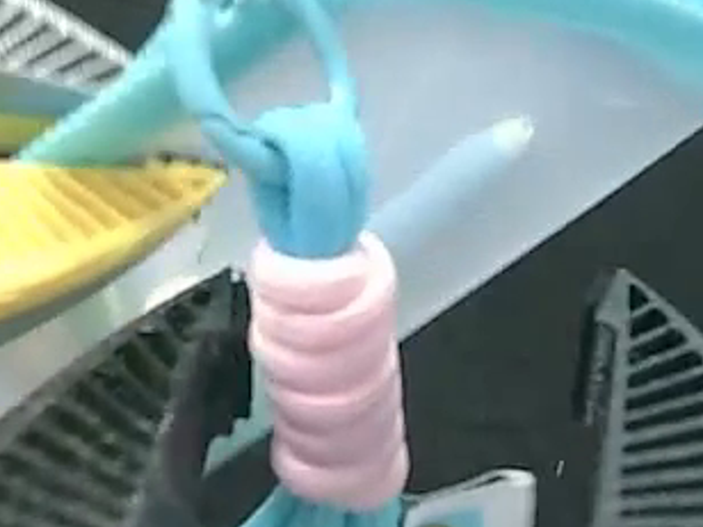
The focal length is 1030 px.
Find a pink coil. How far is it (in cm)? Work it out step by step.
Location: (327, 373)
Endpoints: (319, 262), (335, 505)
Apparent span = √((335 − 319)² + (505 − 262)²) = 244 px
Real span ≈ 3.0 cm
Distance = focal length × real span ÷ apparent span = 1030 × 3.0 ÷ 244 = 12.7 cm
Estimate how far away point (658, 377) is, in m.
0.109
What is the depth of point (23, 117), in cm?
17.2
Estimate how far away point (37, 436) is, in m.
0.101
